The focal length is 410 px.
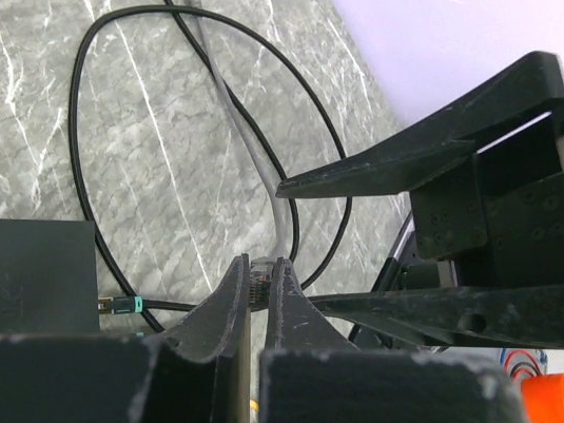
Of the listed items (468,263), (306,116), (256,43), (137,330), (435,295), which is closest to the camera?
(435,295)

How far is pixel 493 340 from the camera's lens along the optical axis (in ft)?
0.507

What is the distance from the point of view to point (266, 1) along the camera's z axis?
1.703 feet

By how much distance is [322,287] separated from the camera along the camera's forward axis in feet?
1.519

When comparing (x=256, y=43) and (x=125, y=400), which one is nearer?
(x=125, y=400)

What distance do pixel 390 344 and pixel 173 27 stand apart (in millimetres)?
433

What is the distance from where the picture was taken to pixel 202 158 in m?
0.391

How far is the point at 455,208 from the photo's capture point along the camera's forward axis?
0.631ft

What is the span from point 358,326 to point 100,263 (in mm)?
307

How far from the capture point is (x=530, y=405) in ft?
2.488

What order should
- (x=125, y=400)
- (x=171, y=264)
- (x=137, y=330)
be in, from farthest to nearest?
(x=171, y=264) → (x=137, y=330) → (x=125, y=400)

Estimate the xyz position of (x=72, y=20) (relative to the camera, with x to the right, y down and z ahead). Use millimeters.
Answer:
(-169, -154, 332)

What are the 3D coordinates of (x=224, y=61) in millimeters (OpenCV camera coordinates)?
(-62, -160, 442)

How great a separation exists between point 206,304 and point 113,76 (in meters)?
0.308

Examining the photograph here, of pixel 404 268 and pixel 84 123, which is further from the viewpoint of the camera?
pixel 404 268

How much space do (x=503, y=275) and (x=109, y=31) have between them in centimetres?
35.3

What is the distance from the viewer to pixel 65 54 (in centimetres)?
32.2

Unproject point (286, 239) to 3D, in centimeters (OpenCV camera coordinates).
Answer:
(0.5, 3.0, 44.2)

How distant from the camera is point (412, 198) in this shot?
0.222 m

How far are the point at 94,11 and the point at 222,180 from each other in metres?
0.180

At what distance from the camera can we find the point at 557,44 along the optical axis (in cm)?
57.4

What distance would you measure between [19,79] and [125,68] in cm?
8.7

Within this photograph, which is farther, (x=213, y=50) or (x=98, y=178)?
(x=213, y=50)
